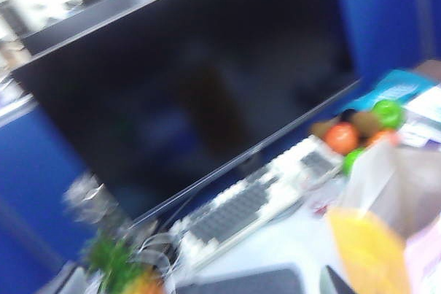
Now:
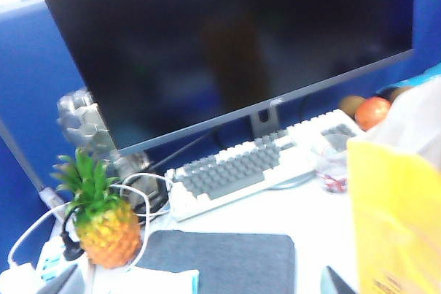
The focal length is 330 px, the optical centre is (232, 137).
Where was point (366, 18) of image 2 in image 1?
[318, 66]
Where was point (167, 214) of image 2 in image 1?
[183, 263]
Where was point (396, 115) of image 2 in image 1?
[357, 174]
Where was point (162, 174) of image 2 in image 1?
[172, 228]
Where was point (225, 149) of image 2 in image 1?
[222, 191]
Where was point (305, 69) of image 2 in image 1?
[277, 117]
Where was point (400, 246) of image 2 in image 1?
[378, 276]
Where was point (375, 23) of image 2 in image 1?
[326, 68]
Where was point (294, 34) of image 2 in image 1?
[263, 93]
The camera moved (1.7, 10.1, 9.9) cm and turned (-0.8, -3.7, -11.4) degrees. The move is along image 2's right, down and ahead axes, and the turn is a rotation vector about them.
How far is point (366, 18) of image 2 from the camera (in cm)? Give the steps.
Match in image 1: (318, 66)
Lens distortion: small
Corrected for the turn = (318, 66) rotated by (0.8, 3.7, 11.4) degrees = (355, 81)
Shift in y = 81 − 18 = 63 px
Pixels from centre = 81 − 137 = -56 px
Depth = (focal length × move down − pixels from centre × move ahead) ÷ shift = (330 × 10.1 − (-56) × 9.9) ÷ 63 = (3333 − (-554.4)) ÷ 63 = 3887.4 ÷ 63 = 61.7 cm
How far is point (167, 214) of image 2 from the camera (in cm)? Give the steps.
Match in image 1: (183, 263)
Lens distortion: small
Corrected for the turn = (183, 263) rotated by (0.8, 3.7, 11.4) degrees = (182, 247)
Shift in y = 247 − 214 = 33 px
Pixels from centre = 247 − 137 = 110 px
Depth = (focal length × move down − pixels from centre × move ahead) ÷ shift = (330 × 10.1 − 110 × 9.9) ÷ 33 = (3333 − 1089) ÷ 33 = 2244 ÷ 33 = 68.0 cm
